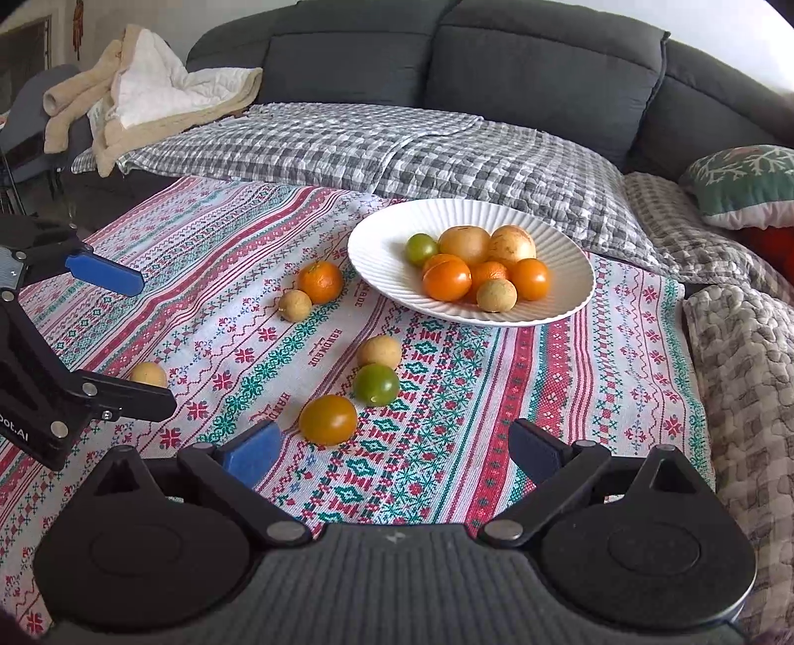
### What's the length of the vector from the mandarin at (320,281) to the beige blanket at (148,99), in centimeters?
Best guess: 116.4 cm.

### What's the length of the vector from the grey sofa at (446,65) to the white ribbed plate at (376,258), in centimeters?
Best guess: 80.5 cm.

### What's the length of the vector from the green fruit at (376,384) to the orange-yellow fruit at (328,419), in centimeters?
Best guess: 3.9 cm.

